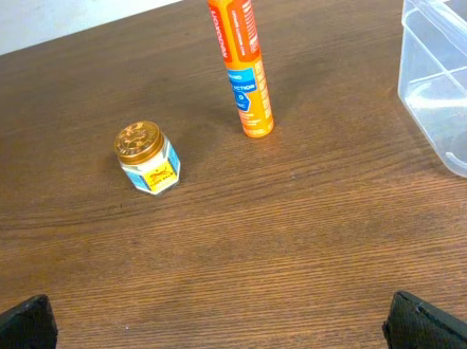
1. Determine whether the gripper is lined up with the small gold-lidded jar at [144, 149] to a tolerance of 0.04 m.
no
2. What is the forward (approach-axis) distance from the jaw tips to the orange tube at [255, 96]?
About 20.8 cm.
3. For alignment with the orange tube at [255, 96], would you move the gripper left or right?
That's right.
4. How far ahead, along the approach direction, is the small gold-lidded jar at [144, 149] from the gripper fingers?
Roughly 17.8 cm ahead of the tips.
